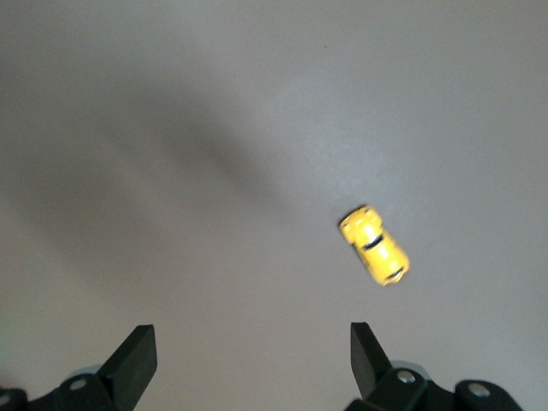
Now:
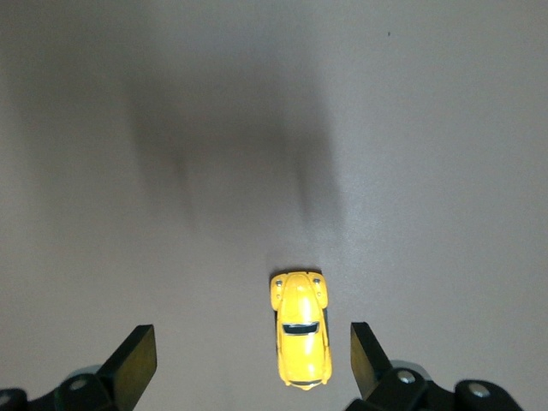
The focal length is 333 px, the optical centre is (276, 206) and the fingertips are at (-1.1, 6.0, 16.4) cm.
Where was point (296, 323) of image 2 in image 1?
[369, 242]
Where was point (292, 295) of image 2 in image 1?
[358, 227]
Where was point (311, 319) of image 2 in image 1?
[376, 235]
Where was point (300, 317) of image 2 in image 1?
[369, 237]
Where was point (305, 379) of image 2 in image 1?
[393, 272]
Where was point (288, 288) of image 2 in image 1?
[353, 224]
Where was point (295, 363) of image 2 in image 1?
[382, 267]
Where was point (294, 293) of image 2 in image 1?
[358, 225]
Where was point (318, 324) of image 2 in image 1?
[383, 235]
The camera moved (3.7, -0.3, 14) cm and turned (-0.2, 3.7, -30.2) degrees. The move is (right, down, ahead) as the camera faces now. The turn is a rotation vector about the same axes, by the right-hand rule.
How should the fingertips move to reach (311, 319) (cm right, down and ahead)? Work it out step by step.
Match in image 1: (376, 235)
Lens distortion: small
With the camera's turn undone = (376, 235) rotated by (0.2, -3.7, 30.2) degrees = (327, 274)
Parallax in y = 274 - 319 = -45 px
Pixels from centre = 274 - 206 = 68 px
Depth = (focal length * move down - pixels from centre * move ahead) / parallax = (333 * (-0.3) - 68 * 14) / (-45) = (-99.9 - 952) / (-45) = -1051.9 / (-45) = 23.4 cm
Right of the camera = (x - centre x) * depth / focal length = (311 - 276) * 23.4 / 333 = 2.5 cm
Down from the camera = (y - centre y) * depth / focal length = (319 - 206) * 23.4 / 333 = 7.9 cm
From the fingertips = (right, down, depth) - fingertips = (2.5, 7.9, 23.4) - (-1.1, 6.0, 16.4) = (3.6, 1.9, 7.0) cm
Between the fingers? no
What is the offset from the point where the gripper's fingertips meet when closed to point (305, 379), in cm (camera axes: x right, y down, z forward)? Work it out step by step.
Match in image 1: (393, 272)
Lens distortion: small
With the camera's turn undone = (393, 272) rotated by (0.2, -3.7, 30.2) degrees = (323, 313)
Parallax in y = 313 - 379 = -66 px
Pixels from centre = 313 - 206 = 107 px
Depth = (focal length * move down - pixels from centre * move ahead) / parallax = (333 * (-0.3) - 107 * 14) / (-66) = (-99.9 - 1498) / (-66) = -1597.9 / (-66) = 24.2 cm
Right of the camera = (x - centre x) * depth / focal length = (305 - 276) * 24.2 / 333 = 2.1 cm
Down from the camera = (y - centre y) * depth / focal length = (379 - 206) * 24.2 / 333 = 12.6 cm
From the fingertips = (right, down, depth) - fingertips = (2.1, 12.6, 24.2) - (-1.1, 6.0, 16.4) = (3.2, 6.6, 7.8) cm
Between the fingers? no
